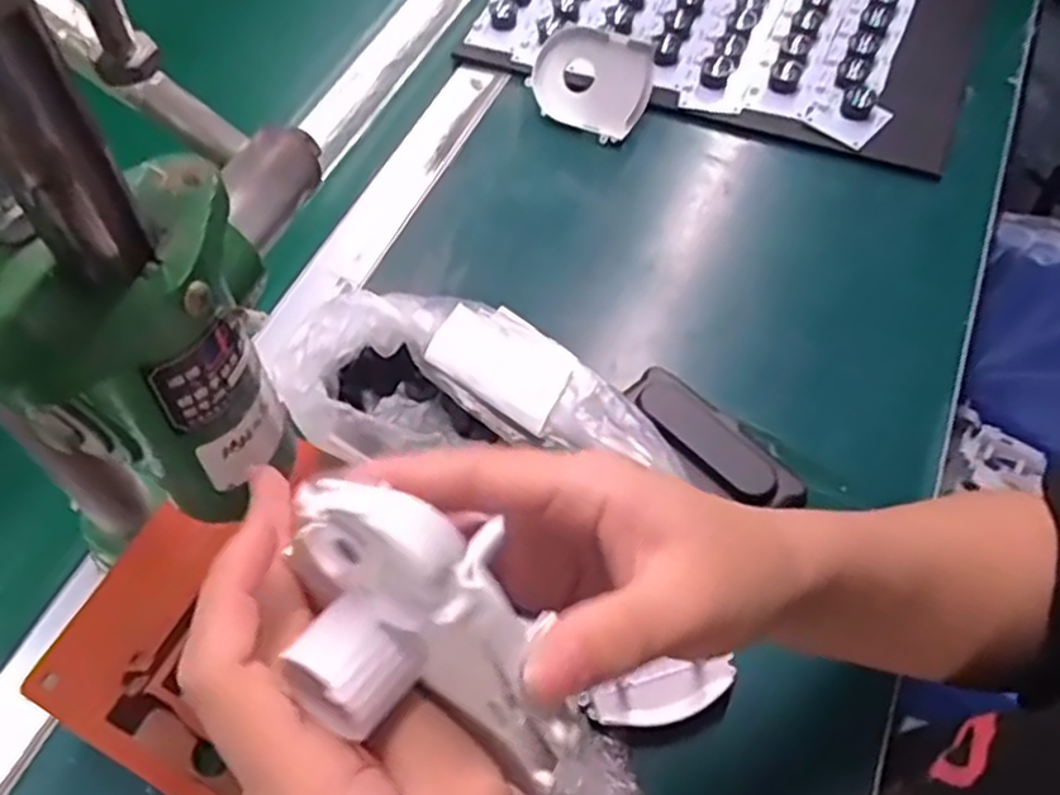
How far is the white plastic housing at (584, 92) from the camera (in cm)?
59.7
